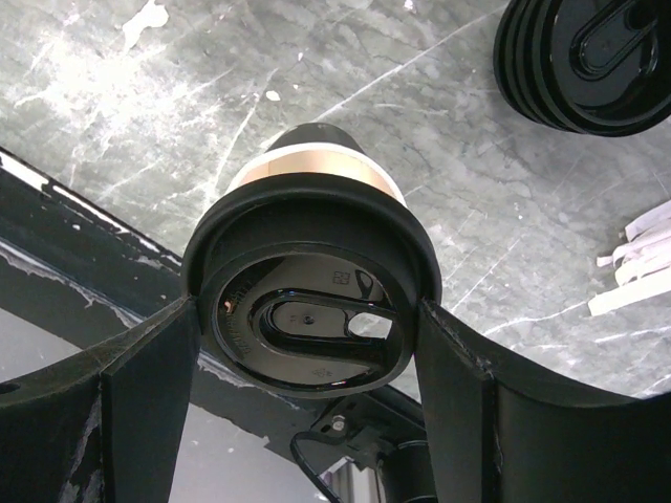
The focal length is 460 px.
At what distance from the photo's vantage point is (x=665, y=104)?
0.228m

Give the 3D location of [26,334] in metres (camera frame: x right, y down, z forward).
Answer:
(-0.244, 0.066, 0.352)

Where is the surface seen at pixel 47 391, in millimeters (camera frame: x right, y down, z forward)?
(-46, 22, 71)

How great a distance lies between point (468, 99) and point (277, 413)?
11.65 inches

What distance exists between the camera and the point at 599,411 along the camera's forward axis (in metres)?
0.046

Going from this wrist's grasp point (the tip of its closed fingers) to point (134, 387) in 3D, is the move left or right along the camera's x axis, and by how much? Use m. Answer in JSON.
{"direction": "left", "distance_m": 0.031}

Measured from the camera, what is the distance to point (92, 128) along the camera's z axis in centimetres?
28.6

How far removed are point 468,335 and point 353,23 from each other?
0.221 meters

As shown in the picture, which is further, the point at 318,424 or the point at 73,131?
the point at 318,424

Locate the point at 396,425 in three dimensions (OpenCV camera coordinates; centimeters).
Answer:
(5.4, 15.5, 40.5)

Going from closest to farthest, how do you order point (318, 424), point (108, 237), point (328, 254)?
point (328, 254)
point (108, 237)
point (318, 424)

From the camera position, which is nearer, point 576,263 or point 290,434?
point 576,263

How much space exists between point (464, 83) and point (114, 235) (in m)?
0.257

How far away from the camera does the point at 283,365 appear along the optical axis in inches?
6.07

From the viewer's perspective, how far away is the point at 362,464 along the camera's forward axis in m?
0.432

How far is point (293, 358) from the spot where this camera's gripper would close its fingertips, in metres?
0.019

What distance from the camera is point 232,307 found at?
14.1cm

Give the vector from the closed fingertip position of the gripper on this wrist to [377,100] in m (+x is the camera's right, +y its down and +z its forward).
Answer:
(0.035, -0.113, 0.135)

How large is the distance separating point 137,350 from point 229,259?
0.139ft

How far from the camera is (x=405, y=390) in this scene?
1.313ft

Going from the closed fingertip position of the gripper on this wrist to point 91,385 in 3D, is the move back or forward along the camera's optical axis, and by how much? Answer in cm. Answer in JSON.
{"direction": "back", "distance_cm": 7.3}

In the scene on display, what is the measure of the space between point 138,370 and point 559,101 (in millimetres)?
223

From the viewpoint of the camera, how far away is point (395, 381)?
15.55 inches

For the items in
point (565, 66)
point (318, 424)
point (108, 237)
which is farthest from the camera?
point (318, 424)

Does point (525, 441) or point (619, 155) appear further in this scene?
point (619, 155)

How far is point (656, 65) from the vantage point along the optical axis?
0.787ft

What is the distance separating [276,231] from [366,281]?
32 mm
